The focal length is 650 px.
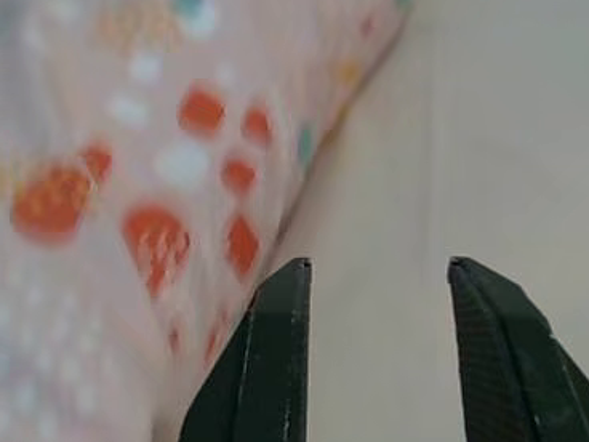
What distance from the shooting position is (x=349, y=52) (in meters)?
0.499

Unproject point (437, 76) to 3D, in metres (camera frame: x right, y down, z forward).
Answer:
(0.116, -0.118, 0.527)

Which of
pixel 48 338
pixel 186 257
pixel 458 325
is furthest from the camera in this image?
pixel 186 257

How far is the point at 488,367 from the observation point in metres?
0.087

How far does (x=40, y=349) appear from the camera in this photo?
0.226m

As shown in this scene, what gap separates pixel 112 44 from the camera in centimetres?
36.4

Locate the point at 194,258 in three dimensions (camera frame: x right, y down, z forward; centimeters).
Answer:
(-4.4, 1.6, 28.9)

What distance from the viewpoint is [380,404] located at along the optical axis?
0.946 ft

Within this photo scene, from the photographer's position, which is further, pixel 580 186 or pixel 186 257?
pixel 580 186

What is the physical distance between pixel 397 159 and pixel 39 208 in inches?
9.90

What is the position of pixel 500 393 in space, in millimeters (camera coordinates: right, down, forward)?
(26, 21, 82)

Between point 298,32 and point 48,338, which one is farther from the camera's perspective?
point 298,32

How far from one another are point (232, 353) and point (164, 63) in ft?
0.994

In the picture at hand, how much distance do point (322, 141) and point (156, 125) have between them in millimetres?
174

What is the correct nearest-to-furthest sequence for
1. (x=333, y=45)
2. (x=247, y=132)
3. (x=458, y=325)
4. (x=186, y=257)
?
(x=458, y=325) < (x=186, y=257) < (x=247, y=132) < (x=333, y=45)

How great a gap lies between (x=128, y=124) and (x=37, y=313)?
11.9 cm

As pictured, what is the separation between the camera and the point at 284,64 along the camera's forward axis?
40.8 centimetres

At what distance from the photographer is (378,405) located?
288 millimetres

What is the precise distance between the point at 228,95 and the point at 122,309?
0.519ft

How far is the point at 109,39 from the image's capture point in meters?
0.367

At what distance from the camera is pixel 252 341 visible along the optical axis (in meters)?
0.085

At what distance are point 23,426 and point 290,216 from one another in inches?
9.04

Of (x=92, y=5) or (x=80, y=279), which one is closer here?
(x=80, y=279)
